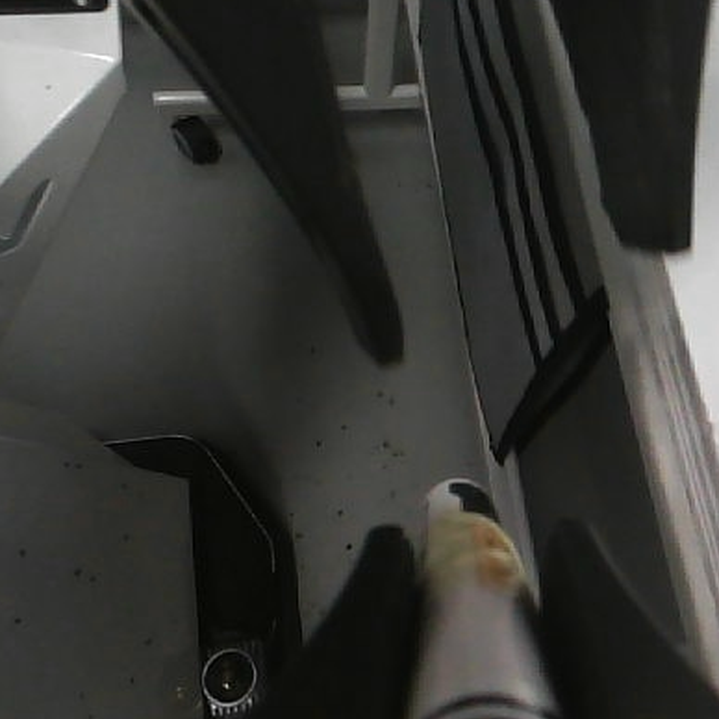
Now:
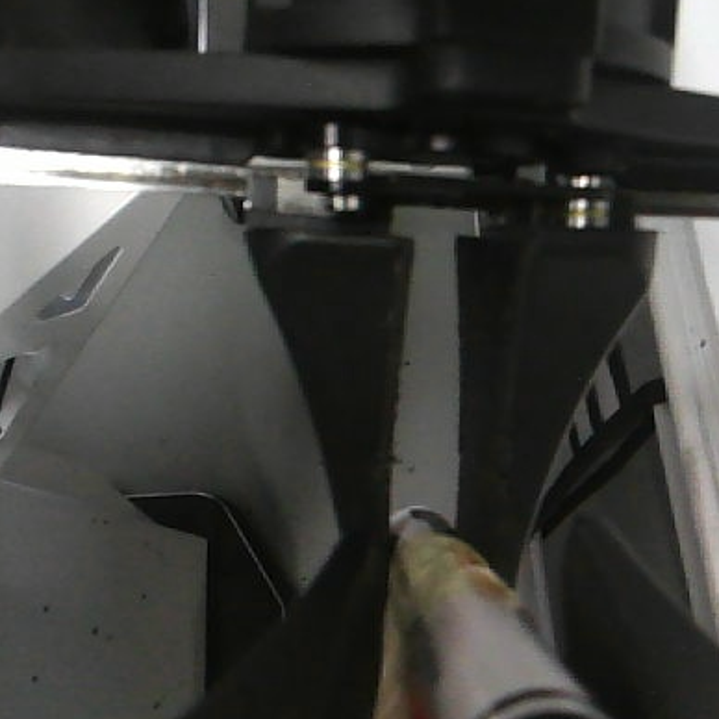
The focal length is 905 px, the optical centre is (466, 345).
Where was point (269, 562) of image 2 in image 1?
[257, 498]
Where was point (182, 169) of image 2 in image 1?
moved
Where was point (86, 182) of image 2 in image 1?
moved
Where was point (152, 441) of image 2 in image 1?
[130, 387]
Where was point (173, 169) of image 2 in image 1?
moved
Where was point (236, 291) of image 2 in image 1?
[202, 231]
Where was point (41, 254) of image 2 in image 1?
out of view
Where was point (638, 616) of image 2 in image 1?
on the gripper
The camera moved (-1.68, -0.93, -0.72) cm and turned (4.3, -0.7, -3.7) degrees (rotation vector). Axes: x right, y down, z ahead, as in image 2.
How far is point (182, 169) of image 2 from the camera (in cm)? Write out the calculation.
In image 1: it moved, so can't triangulate
Depth ~ 13.3 cm
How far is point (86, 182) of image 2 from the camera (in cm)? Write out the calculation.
In image 1: it moved, so can't triangulate
Depth ~ 13.0 cm
